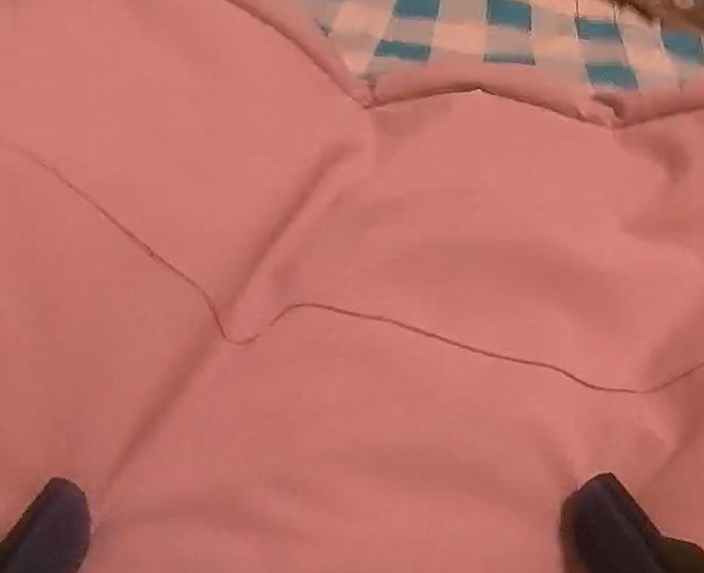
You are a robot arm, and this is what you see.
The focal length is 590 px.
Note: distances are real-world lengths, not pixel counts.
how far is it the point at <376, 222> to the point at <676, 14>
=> around 0.763 metres
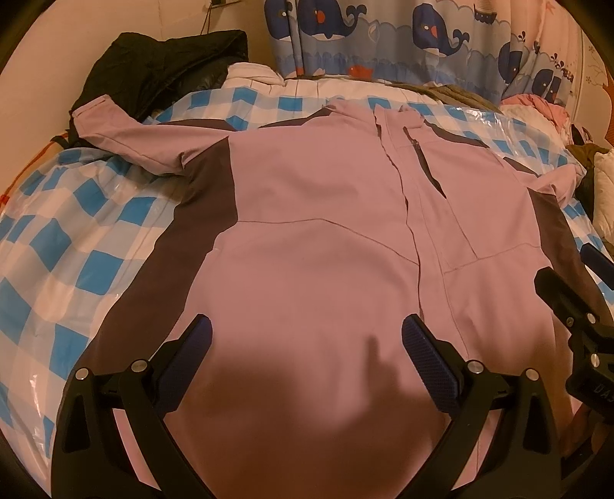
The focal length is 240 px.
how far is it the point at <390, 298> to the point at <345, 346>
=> around 0.050 metres
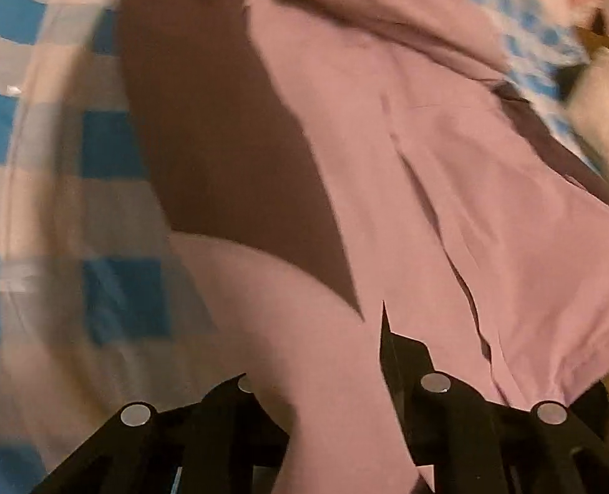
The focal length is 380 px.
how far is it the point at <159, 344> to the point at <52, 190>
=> around 0.117 metres
